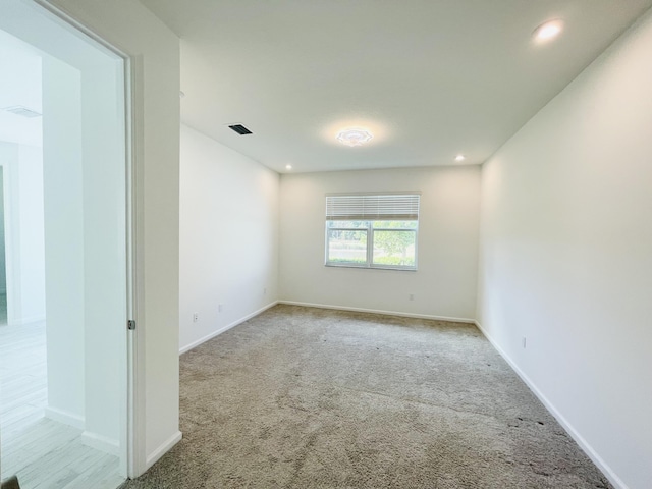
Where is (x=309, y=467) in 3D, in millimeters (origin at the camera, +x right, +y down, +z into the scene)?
(-102, 1354, 1659)

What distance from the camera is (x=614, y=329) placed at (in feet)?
5.40

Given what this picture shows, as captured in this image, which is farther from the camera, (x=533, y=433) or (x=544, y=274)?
(x=544, y=274)

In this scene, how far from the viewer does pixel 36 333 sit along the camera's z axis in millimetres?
3688

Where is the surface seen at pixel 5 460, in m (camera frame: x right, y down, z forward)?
(-1.96, 1.32, 1.67)

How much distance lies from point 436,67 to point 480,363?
3057 millimetres

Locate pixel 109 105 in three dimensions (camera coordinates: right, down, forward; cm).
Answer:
(-133, -85, 168)

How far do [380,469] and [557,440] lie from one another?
1.34 metres

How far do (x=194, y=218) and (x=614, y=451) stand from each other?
4040 mm

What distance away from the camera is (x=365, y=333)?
4.04 m

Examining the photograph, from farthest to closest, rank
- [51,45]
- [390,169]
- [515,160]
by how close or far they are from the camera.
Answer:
[390,169]
[515,160]
[51,45]

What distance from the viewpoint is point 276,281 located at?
5578mm

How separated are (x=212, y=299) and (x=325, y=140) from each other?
2.59 metres

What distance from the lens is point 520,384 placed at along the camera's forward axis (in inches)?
106

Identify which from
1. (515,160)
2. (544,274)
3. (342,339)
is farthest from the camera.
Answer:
(342,339)

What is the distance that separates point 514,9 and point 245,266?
412 centimetres

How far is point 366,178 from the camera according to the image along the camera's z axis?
16.8 feet

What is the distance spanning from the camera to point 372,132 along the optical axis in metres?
3.26

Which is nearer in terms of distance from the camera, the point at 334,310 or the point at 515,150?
the point at 515,150

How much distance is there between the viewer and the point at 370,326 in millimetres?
4363

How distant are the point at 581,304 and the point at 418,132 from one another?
2288 mm

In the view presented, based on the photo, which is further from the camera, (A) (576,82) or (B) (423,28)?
(A) (576,82)

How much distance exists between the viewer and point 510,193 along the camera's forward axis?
3.28 metres
